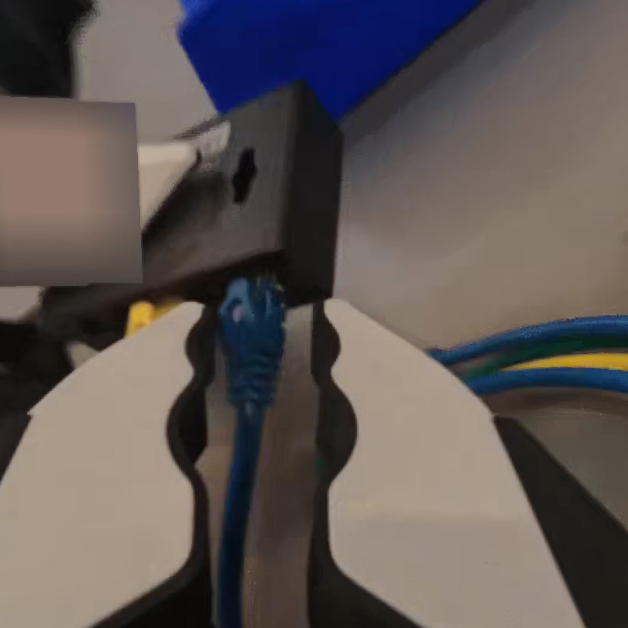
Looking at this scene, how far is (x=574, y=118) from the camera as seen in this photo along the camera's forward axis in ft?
0.889

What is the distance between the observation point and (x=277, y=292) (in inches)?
5.66

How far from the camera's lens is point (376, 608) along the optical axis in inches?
2.59

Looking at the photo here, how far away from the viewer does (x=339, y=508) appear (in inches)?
3.07

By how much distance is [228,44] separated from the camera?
29.9 centimetres

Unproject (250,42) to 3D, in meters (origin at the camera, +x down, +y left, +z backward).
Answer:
(-0.127, 0.031, -0.303)

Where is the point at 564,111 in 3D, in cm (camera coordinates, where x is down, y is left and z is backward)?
(-8.3, -10.3, -27.6)

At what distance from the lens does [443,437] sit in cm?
9.1

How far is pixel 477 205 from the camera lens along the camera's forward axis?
10.93 inches

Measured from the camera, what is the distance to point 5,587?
2.52 inches

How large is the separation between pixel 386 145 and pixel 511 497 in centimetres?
26.9

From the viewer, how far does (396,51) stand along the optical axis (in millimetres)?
339

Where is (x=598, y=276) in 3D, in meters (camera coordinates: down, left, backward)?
(-0.012, -0.100, -0.232)
